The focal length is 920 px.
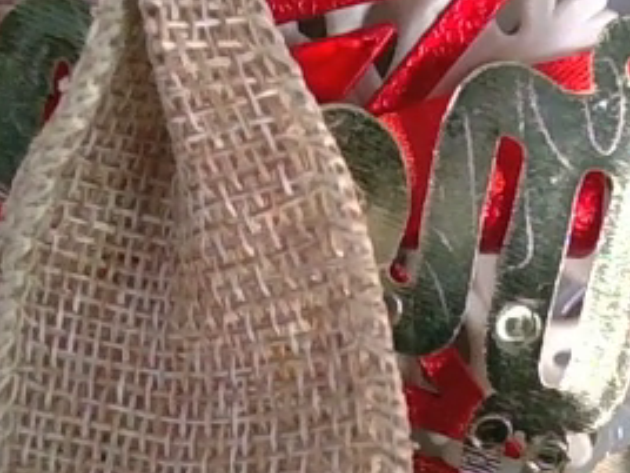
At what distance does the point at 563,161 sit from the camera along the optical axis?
92 millimetres

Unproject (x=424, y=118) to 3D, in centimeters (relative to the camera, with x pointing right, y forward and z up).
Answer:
(1.1, 9.6, 1.2)

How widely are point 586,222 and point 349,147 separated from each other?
26mm

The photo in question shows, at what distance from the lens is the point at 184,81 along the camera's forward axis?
80mm

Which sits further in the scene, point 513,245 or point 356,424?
point 513,245

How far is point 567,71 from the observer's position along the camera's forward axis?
0.303 ft

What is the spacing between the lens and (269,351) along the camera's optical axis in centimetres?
7.7

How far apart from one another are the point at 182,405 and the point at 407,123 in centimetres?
3.7

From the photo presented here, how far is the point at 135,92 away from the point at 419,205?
0.029 meters

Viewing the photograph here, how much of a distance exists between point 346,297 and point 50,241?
0.028 m

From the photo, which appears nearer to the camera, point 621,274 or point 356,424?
point 356,424

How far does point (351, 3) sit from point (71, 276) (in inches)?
1.54

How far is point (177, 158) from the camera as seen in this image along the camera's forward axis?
81mm

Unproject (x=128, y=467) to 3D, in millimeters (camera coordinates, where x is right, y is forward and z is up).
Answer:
(-16, 83, -20)

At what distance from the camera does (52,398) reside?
85 mm

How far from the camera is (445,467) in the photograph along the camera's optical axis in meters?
0.098

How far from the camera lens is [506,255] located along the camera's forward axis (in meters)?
0.094

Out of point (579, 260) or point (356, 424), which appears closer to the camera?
point (356, 424)

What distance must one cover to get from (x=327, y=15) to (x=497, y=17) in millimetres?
18

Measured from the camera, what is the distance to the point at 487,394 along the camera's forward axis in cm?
9.6

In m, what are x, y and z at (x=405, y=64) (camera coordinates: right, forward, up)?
(0.010, 0.097, 0.018)
